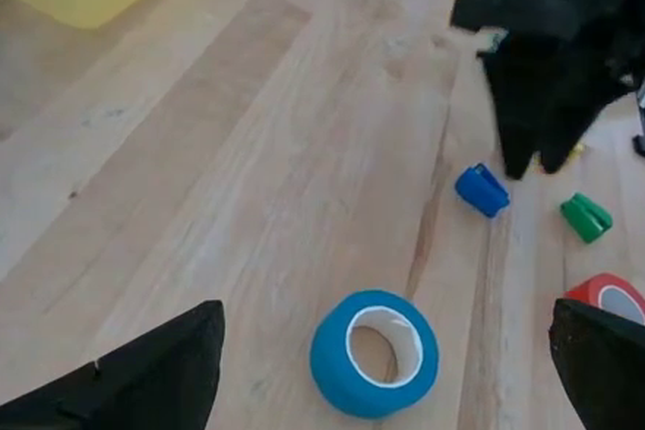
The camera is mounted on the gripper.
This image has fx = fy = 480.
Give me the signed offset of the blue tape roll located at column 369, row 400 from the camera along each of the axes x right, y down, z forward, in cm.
(1.4, 7.8, 21.9)
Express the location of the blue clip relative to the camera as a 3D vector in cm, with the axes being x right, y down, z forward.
(10.1, -3.1, 34.3)
